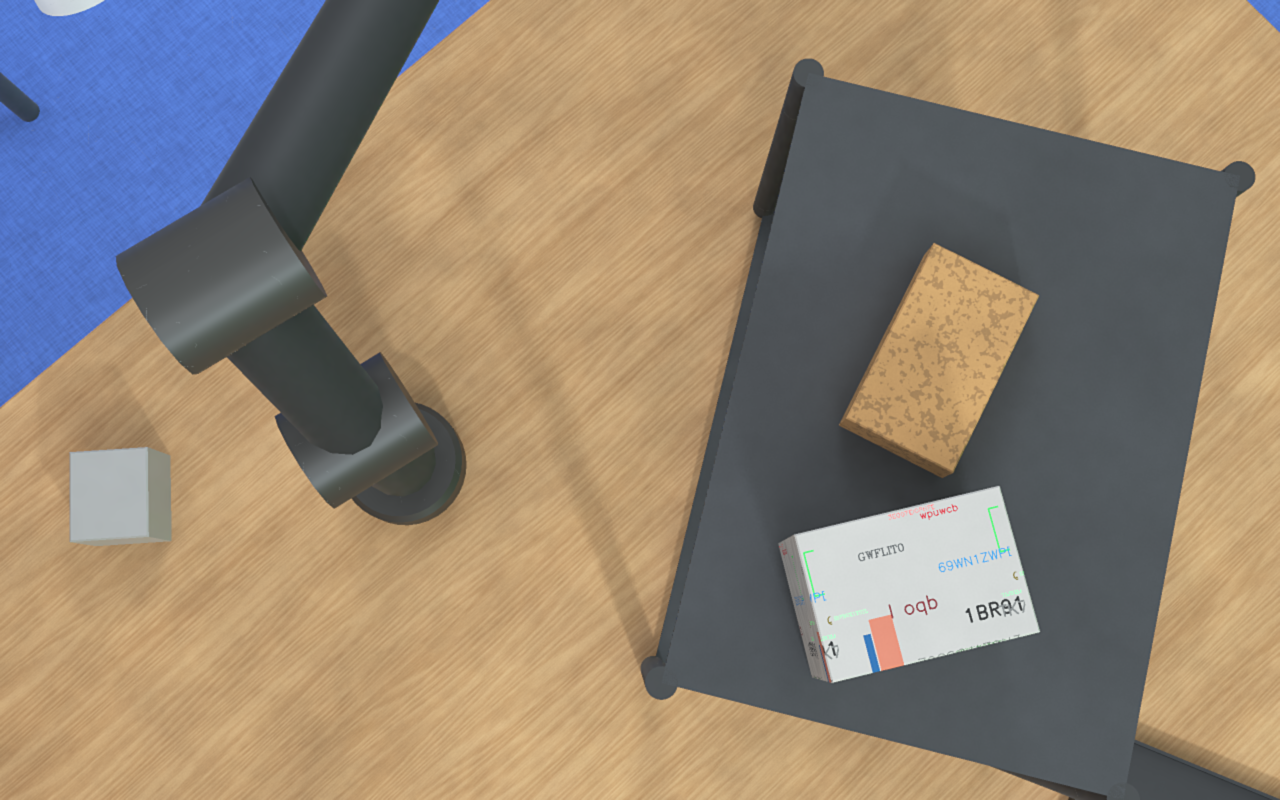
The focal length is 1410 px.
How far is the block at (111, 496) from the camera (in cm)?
90.7
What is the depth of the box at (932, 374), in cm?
74.6
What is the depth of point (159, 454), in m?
0.972
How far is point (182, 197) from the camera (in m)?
1.816
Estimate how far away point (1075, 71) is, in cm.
104.8
